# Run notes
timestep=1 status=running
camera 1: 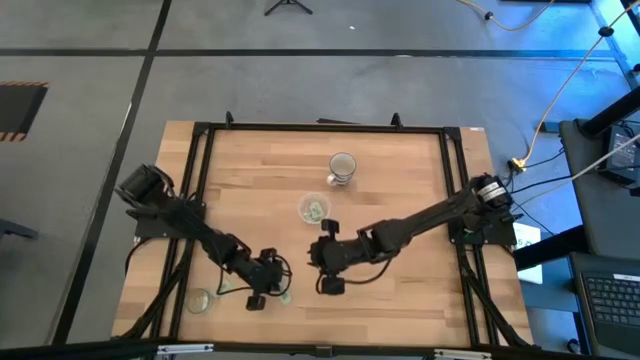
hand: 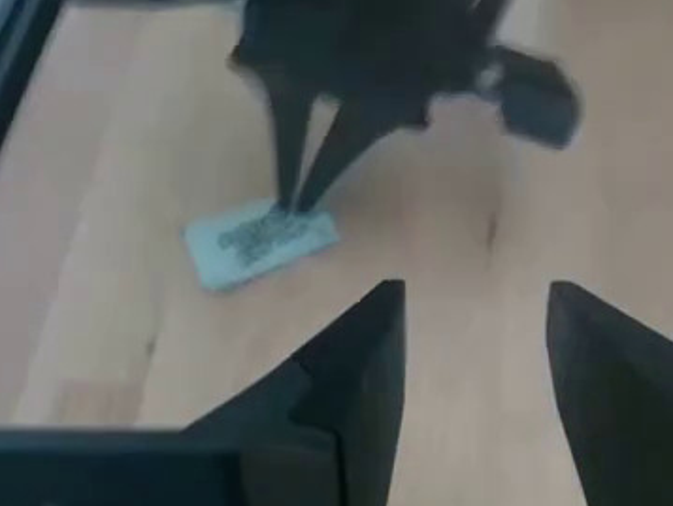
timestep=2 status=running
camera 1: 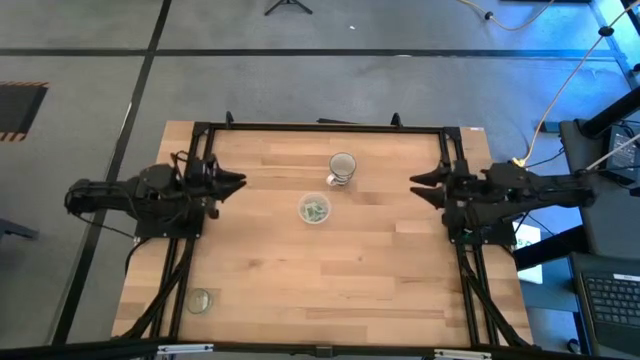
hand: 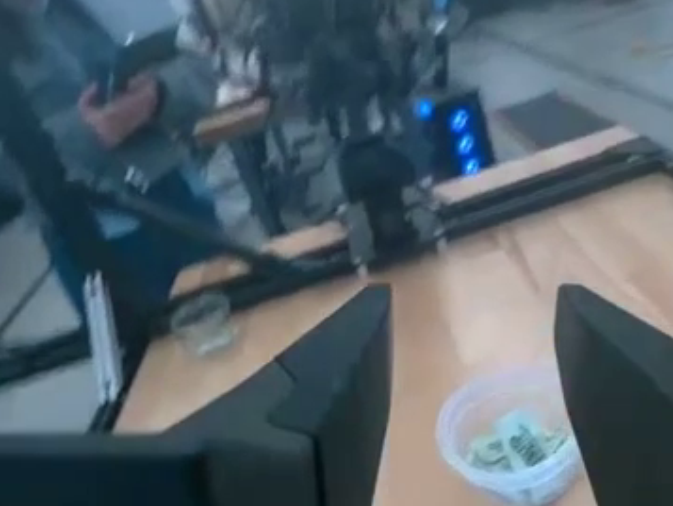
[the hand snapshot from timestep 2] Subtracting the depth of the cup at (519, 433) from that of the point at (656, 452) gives -0.403 metres.
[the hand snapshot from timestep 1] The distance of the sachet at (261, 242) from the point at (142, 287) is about 0.053 metres.
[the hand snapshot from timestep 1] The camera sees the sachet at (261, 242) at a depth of 0.278 metres.
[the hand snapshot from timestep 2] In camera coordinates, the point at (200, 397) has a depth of 0.691 metres.
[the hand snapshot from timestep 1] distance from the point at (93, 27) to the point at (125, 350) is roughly 0.182 metres
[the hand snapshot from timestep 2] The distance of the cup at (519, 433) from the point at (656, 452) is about 0.434 metres.
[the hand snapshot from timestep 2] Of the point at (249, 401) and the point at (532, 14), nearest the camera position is the point at (249, 401).
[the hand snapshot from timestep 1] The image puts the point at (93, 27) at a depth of 0.339 metres.
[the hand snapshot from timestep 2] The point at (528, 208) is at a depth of 0.793 metres.
